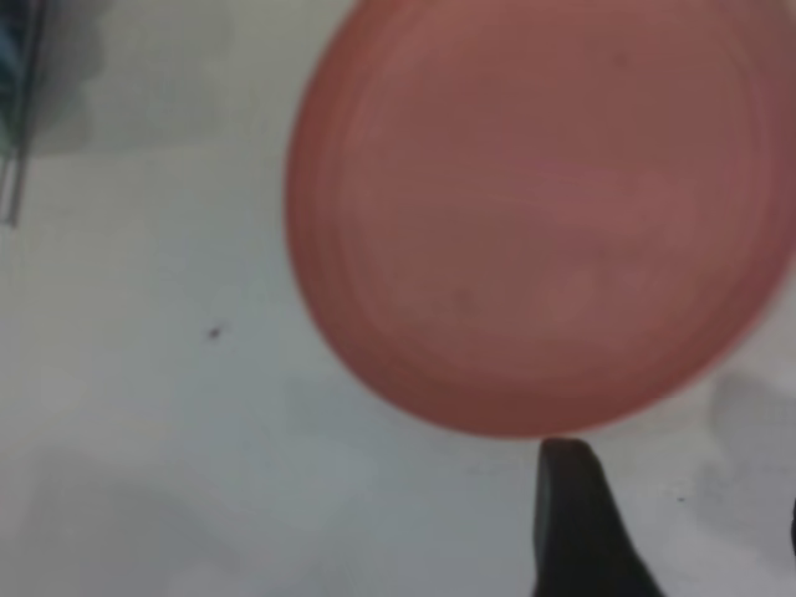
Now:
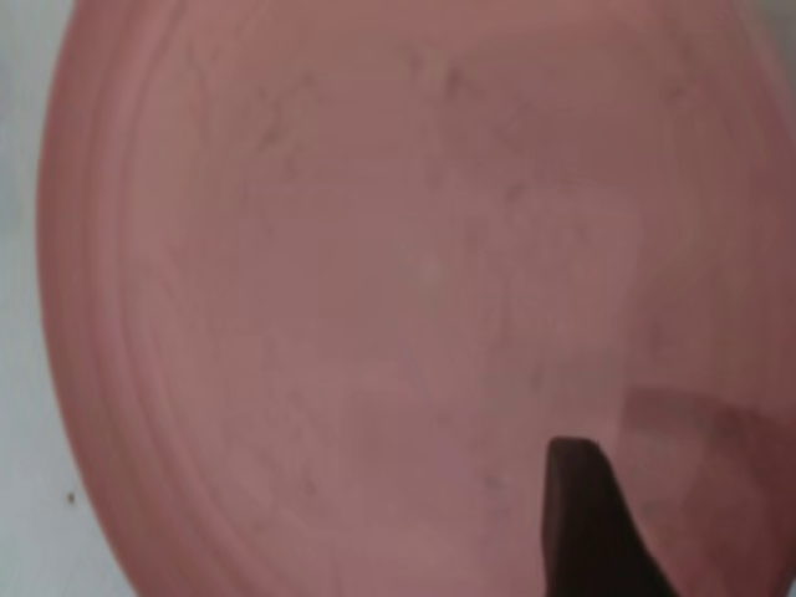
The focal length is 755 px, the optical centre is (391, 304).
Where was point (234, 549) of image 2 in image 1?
[400, 351]
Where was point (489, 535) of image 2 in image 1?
[602, 324]
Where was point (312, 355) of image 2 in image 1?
[491, 224]
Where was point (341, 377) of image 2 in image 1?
[510, 237]
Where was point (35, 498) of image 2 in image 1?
[182, 343]
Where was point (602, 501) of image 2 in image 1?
on the gripper
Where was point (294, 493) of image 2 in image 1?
[458, 311]
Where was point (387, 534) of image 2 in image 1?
[528, 331]
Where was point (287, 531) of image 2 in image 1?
[448, 337]
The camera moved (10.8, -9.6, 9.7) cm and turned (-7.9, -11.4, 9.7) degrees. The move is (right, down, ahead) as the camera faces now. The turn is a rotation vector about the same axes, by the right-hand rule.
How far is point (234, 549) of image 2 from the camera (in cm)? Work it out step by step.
Match in image 1: (400, 351)
Lens distortion: small
Without the rotation = (400, 351) rotated by (7.9, 11.4, -9.7) degrees = (551, 232)
Parallax in x = 551 − 234 = 317 px
Pixels from centre = 551 − 391 = 160 px
Depth = (focal length × move right − pixels from centre × move ahead) ÷ parallax = (755 × 10.8 − 160 × 9.7) ÷ 317 = (8154 − 1552) ÷ 317 = 6602 ÷ 317 = 20.8 cm
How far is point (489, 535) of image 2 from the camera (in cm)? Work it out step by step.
Match in image 1: (602, 324)
Lens distortion: small
Without the rotation = (602, 324) rotated by (7.9, 11.4, -9.7) degrees = (770, 164)
Parallax in y = 164 − 535 = -371 px
Pixels from centre = 164 − 304 = -140 px
Depth = (focal length × move down − pixels from centre × move ahead) ÷ parallax = (755 × (-9.6) − (-140) × 9.7) ÷ (-371) = (-7248 − (-1358)) ÷ (-371) = -5890 ÷ (-371) = 15.9 cm
